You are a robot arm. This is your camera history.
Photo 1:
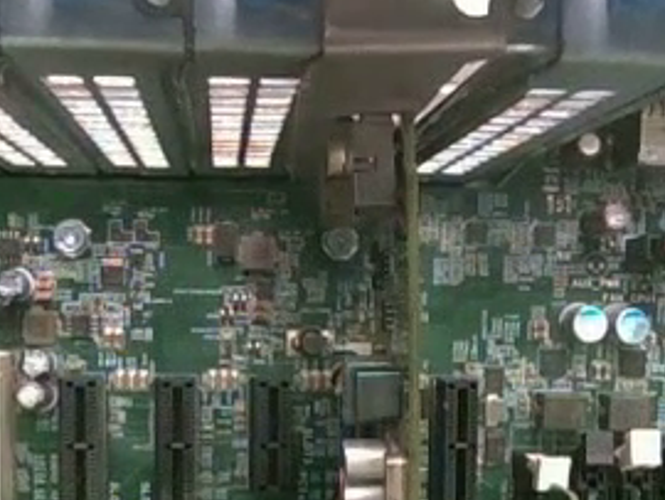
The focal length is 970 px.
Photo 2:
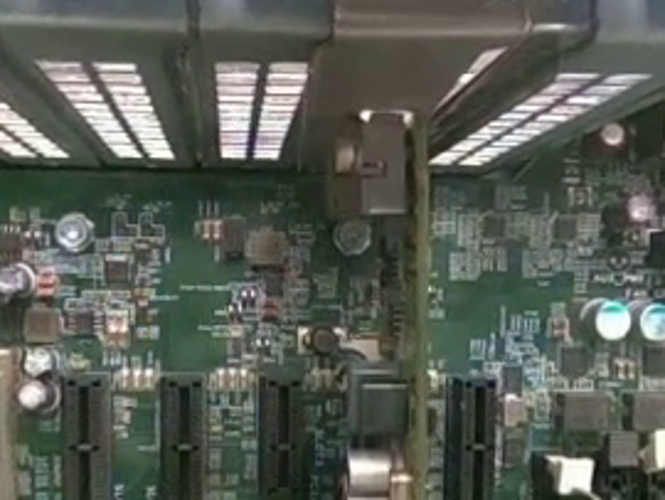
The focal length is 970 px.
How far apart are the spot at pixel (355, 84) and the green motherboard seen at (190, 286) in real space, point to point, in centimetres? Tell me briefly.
About 9.2 centimeters.
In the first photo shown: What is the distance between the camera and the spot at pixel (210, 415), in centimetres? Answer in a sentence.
The spot at pixel (210, 415) sits about 21.3 centimeters away.
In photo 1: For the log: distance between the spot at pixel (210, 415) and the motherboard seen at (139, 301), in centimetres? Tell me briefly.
About 3.0 centimeters apart.
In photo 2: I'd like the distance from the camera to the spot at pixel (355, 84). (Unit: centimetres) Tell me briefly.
Around 12.5 centimeters.
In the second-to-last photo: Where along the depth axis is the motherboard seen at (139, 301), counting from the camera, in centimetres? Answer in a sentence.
The depth is 21.3 centimeters.
